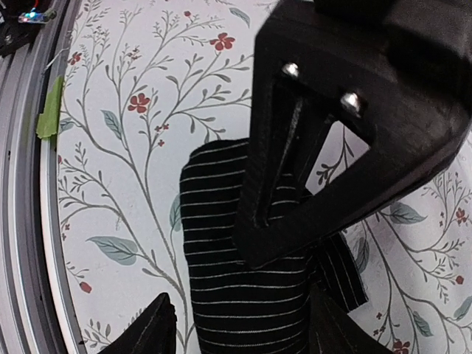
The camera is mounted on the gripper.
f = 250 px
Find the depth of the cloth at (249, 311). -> 3.3 in.
